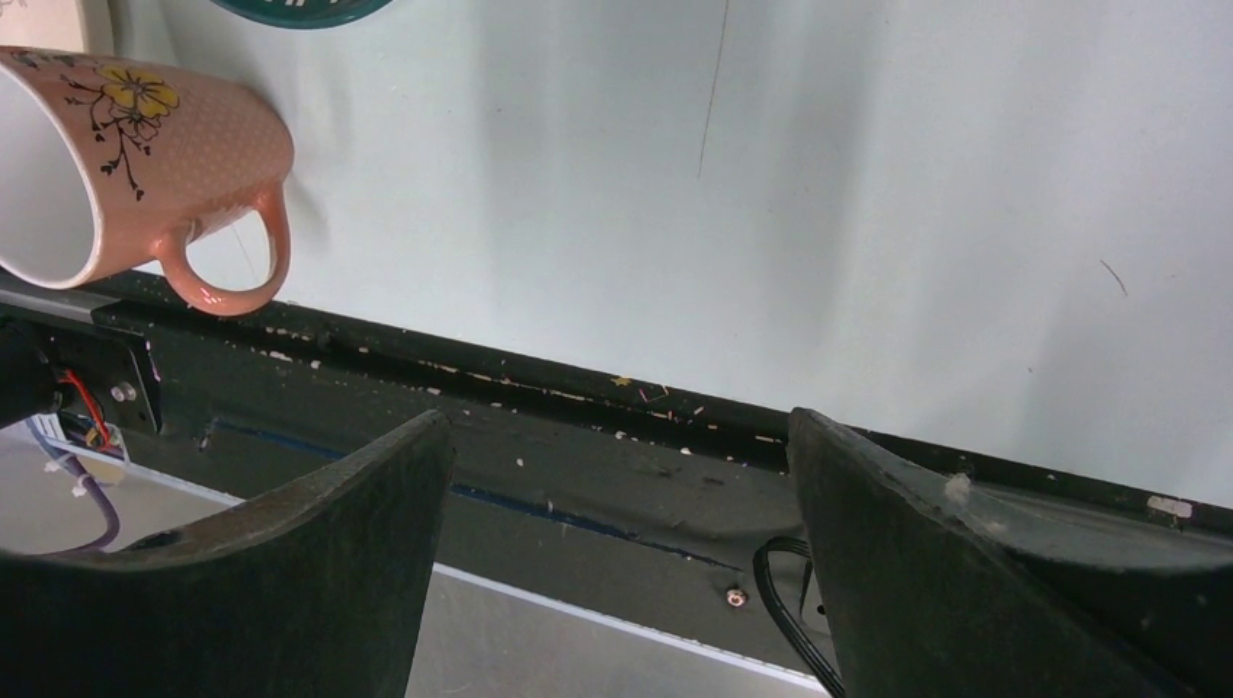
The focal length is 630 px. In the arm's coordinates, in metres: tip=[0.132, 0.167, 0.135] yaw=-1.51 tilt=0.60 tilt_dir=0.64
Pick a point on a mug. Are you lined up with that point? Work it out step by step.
Mug: pixel (147, 149)
Going straight down, the gripper lands at: (727, 284)
Offset right in the picture ≈ -0.194 m
Offset up in the picture ≈ 0.055 m
Picture right, in the arm's axes = (cos(yaw), sin(yaw)) = (cos(-1.51), sin(-1.51)) = (0.061, -0.998)
Picture up, in the arm's axes = (-sin(yaw), cos(yaw)) = (0.998, 0.061)
Move = offset right × picture right + offset up × picture up = -0.194 × (0.061, -0.998) + 0.055 × (0.998, 0.061) = (0.043, 0.197) m
New position = tip + move = (0.132, 0.167) + (0.043, 0.197) = (0.175, 0.364) m
Length of the move = √(0.043² + 0.197²) = 0.202 m
Lined up (within 0.02 m)? 0.202 ≥ 0.02, so no
